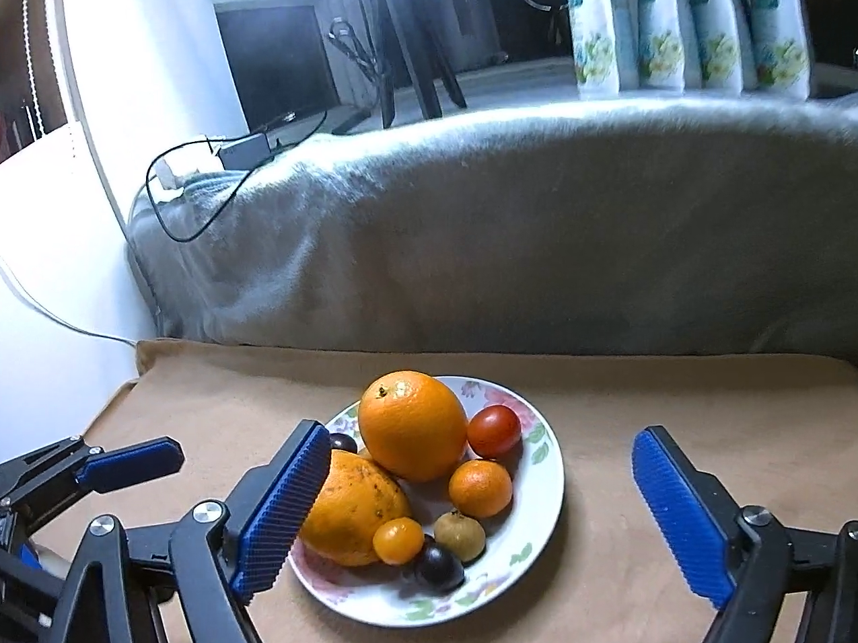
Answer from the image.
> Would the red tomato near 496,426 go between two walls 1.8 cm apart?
No
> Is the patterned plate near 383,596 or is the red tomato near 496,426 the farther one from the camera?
the red tomato
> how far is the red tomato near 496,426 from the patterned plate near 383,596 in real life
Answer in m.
About 0.119 m, straight-line.
